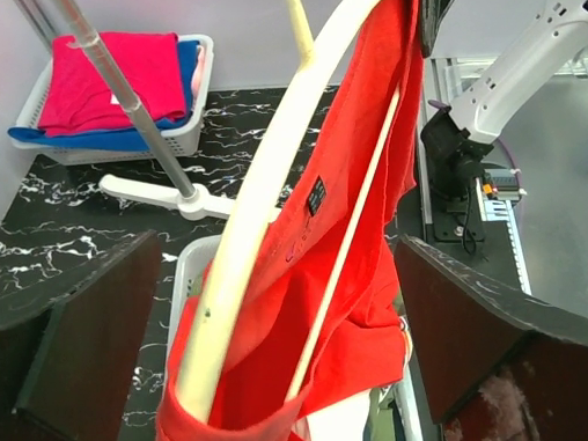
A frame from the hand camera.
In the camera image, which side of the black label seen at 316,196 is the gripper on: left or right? left
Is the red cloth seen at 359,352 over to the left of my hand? no
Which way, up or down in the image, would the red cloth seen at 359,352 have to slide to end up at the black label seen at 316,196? up
